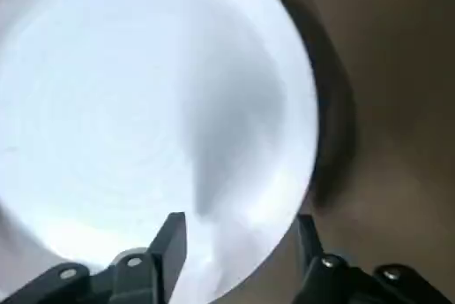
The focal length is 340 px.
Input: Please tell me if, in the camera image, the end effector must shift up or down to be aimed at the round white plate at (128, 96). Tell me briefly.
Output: Direction: up.
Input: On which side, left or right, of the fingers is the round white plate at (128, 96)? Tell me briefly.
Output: For the round white plate at (128, 96), it's left.
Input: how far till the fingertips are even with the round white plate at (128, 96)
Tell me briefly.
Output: Something like 1.3 cm.
